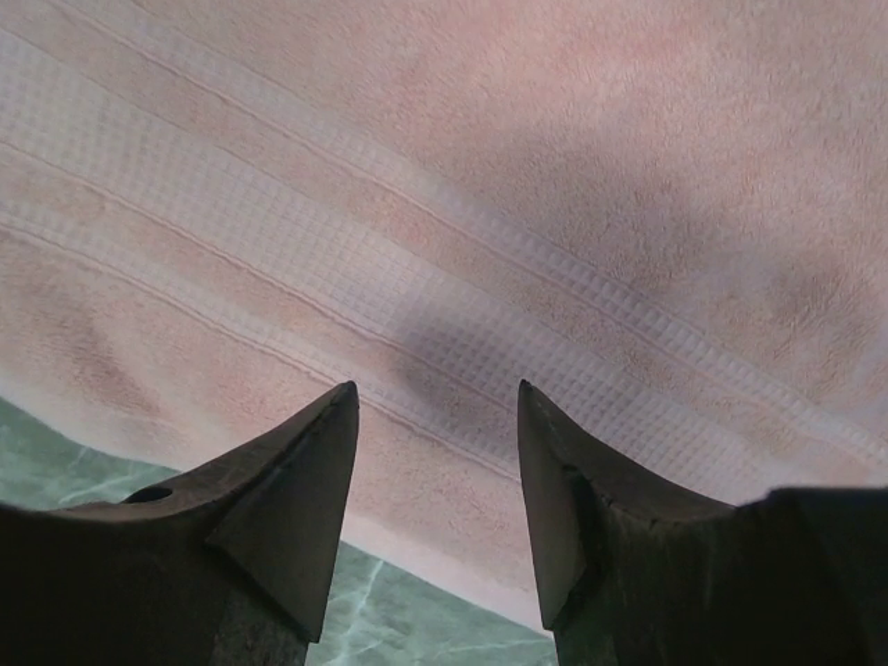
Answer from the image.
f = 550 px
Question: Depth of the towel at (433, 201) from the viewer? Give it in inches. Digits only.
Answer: 6.3

